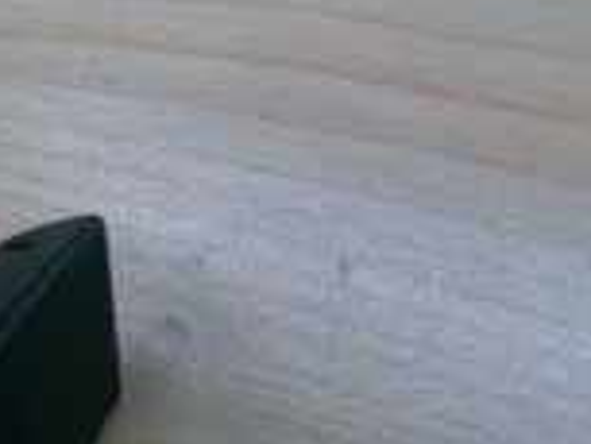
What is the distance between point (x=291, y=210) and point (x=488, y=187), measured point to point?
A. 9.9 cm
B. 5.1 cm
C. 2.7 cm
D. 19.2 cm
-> C.
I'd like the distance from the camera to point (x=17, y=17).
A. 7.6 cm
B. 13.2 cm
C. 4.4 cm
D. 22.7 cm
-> B.
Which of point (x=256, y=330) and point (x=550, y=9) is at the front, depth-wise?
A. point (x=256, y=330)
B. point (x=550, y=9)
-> A.
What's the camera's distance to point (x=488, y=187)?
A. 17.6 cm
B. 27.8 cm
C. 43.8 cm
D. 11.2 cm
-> D.
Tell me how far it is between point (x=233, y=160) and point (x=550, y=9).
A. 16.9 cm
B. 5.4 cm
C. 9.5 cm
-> B.
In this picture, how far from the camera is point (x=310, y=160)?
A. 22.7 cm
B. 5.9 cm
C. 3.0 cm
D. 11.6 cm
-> D.
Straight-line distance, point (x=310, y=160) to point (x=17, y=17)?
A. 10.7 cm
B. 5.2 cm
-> B.
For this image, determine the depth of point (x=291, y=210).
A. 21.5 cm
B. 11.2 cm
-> B.
